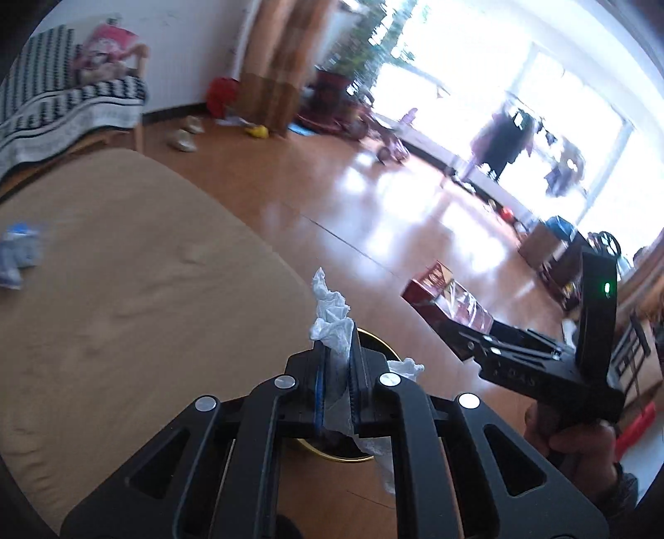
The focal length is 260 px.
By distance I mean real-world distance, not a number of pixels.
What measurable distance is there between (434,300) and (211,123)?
2.07 meters

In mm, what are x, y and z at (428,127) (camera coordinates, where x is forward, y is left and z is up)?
(2514, -1130, 1674)

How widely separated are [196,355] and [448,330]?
20.1 centimetres

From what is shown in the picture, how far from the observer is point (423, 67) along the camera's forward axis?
6.448 feet

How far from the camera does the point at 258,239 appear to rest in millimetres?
269

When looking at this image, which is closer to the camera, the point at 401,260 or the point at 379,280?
the point at 379,280

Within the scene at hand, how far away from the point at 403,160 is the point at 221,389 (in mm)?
2560

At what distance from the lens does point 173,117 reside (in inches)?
58.64

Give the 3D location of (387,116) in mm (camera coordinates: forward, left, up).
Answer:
(2448, -613, 1723)

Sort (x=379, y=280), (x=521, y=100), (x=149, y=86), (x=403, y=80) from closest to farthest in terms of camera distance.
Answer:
(x=379, y=280), (x=149, y=86), (x=521, y=100), (x=403, y=80)

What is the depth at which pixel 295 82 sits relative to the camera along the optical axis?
1.43m

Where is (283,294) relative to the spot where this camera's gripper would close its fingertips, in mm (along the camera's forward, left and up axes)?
(101, 45, 12)

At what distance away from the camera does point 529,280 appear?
5.498ft

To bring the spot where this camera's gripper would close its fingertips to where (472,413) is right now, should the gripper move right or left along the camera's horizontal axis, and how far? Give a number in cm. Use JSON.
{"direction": "right", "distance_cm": 4.1}

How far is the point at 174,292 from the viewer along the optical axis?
0.19 meters

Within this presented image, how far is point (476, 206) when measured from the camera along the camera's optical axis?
7.778 ft

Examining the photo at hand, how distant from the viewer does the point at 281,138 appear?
170.4 cm

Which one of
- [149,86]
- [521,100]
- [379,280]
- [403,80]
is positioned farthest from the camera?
[403,80]

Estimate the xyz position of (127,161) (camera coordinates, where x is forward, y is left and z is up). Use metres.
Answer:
(0.281, 0.329, 0.173)

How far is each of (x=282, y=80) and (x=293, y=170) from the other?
0.79 meters

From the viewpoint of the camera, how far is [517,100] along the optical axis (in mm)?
1497

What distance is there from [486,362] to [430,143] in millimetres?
3128

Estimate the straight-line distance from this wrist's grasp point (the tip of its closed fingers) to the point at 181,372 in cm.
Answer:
11.7

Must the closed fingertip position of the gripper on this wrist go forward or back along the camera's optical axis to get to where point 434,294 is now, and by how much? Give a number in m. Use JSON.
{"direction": "forward", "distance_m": 0.079}

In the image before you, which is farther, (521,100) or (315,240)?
(521,100)

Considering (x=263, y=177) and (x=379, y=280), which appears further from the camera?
(x=263, y=177)

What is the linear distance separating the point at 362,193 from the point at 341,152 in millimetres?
645
